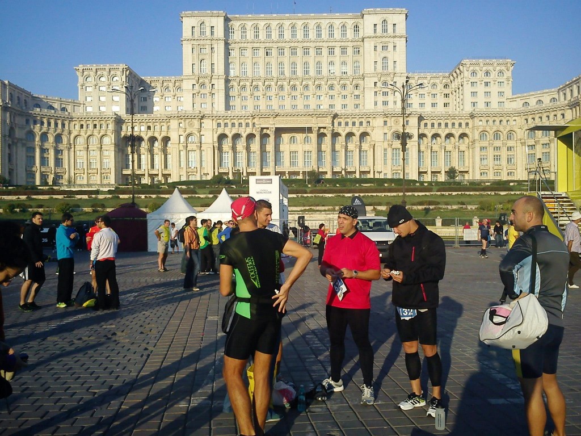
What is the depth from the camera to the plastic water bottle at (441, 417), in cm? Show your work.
Edges: (440, 407), (439, 430)
Physical size across the line of sight ≈ 18.1 cm
Size in pixels = √((440 - 439)² + (430 - 407)²) = 23 px
Focal length ≈ 500 px
Distance = focal length × physical size / size in pixels = 500 × 18.1 / 23 = 393.5 cm
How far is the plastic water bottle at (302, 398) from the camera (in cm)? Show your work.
Edges: (301, 385), (301, 412)
Physical size across the line of sight ≈ 24.9 cm
Size in pixels = 412 - 385 = 27 px
Distance = focal length × physical size / size in pixels = 500 × 24.9 / 27 = 461.1 cm
